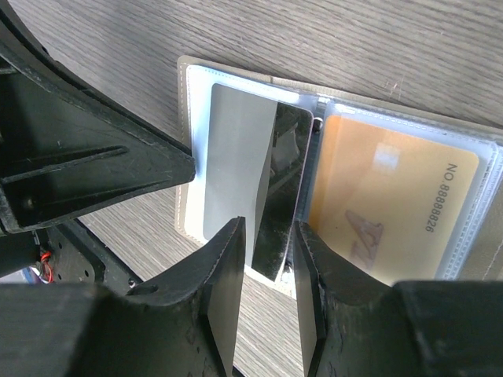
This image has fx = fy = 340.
If the gold card near (394, 177) switched sides relative to the gripper, would it end up on the camera's left?
Answer:
yes
If the gold card near (394, 177) were pushed sideways toward the image's middle, would it go left or right?
Answer:
left
